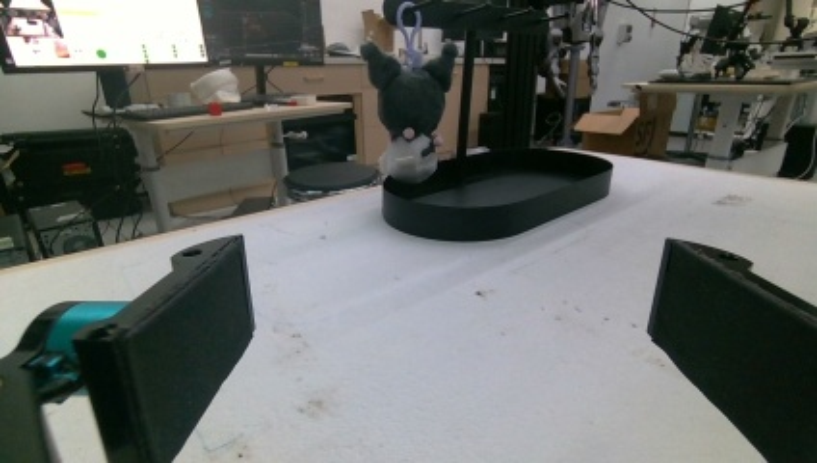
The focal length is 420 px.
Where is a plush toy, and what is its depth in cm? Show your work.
Position in the image: (413, 87)
Endpoints: (409, 66), (409, 182)
Span in pixels = 182 - 66 = 116 px
Real span ≈ 10.5 cm
Distance from the camera = focal length · real span / span in pixels = 420 · 10.5 / 116 = 38.0 cm
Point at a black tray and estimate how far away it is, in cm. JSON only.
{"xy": [492, 193], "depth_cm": 46.5}
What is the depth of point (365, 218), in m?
0.40
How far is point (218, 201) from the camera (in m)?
2.33
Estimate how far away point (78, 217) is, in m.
1.36
